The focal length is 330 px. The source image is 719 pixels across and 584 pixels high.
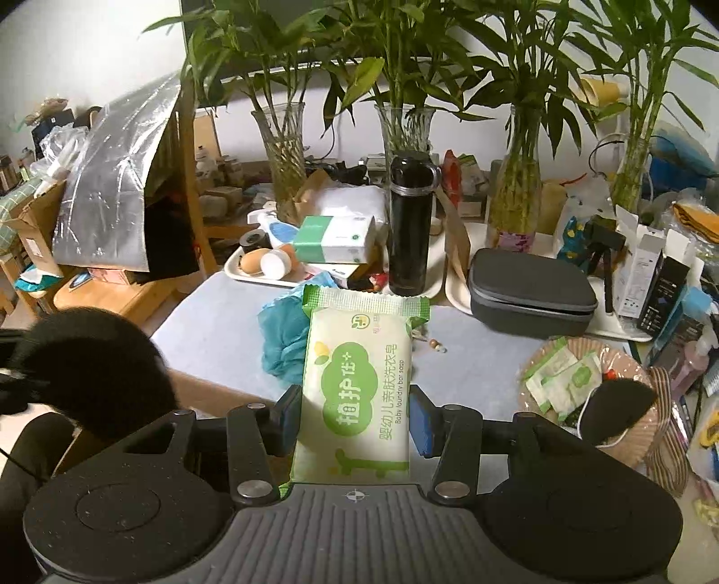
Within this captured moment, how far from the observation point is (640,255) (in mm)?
405

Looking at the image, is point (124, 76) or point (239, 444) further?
point (124, 76)

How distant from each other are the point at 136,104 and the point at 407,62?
2.455 feet

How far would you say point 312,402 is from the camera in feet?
0.431

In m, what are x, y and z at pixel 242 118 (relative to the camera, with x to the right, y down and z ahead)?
(-0.457, -0.786, 1.149)

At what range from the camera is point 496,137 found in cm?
90.2

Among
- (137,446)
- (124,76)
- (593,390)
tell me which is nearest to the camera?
(137,446)

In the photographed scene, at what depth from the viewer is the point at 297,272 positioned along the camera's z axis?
0.629 metres

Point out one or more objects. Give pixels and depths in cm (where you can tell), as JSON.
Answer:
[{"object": "grey zip case", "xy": [530, 288], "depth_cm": 45.4}, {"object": "black flask", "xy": [411, 225], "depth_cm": 49.0}, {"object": "green-and-white soap packet", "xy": [357, 387], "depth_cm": 13.5}, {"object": "woven basket", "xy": [629, 360], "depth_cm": 38.5}, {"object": "sponge", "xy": [95, 364]}, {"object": "teal pouf", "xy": [283, 333], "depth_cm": 42.3}]

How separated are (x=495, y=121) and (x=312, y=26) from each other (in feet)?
2.368

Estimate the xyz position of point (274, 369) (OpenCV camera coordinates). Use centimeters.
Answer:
(-10.9, 7.7, 44.3)

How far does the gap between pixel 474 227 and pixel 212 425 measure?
2.457ft

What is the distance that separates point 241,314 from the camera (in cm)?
57.0

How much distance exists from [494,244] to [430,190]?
0.824ft

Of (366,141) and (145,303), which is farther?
(366,141)

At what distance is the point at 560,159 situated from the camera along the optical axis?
0.852 metres

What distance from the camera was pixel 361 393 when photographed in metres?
0.133

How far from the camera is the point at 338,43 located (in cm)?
44.8
